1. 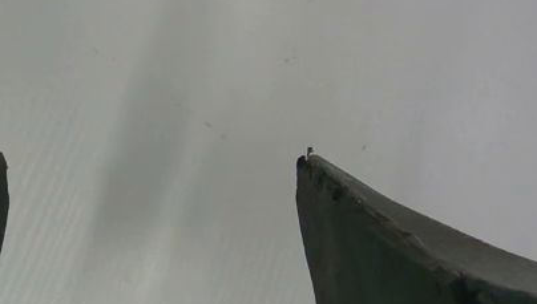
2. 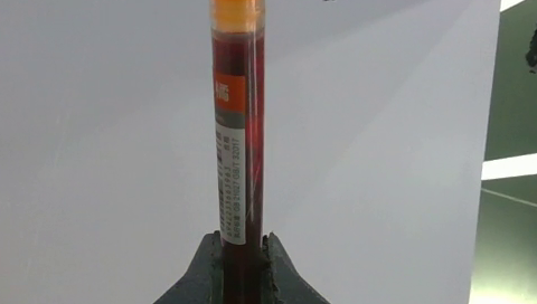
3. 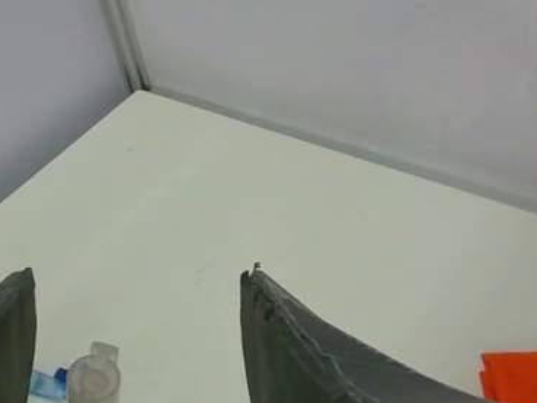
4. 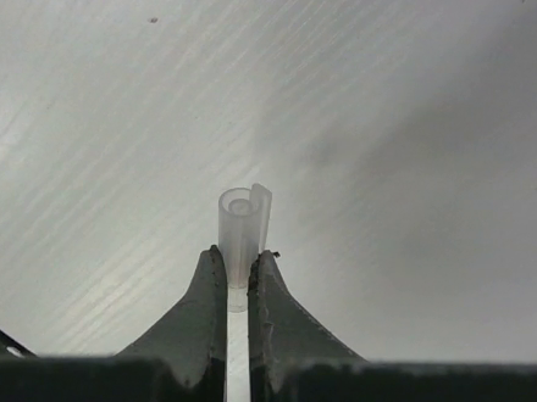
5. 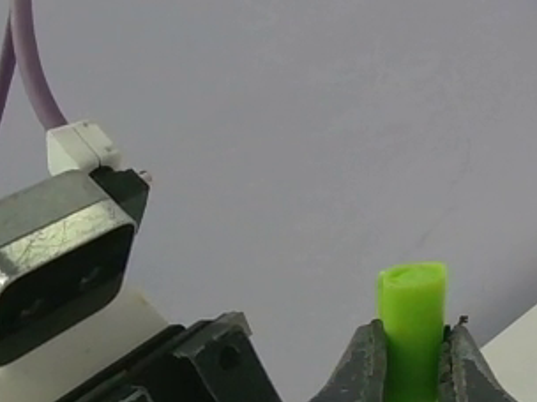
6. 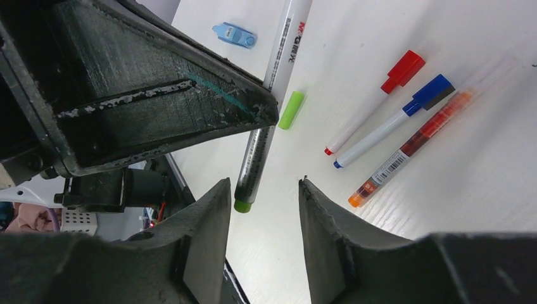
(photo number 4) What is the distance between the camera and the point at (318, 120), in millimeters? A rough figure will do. Roughly 168 millimetres
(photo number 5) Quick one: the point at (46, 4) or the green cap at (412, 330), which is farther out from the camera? The point at (46, 4)
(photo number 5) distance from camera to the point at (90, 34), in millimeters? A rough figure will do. Roughly 817 millimetres
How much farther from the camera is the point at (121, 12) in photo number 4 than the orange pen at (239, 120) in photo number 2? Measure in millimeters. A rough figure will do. 66 millimetres
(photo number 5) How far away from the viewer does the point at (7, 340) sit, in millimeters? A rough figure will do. Roughly 211 millimetres
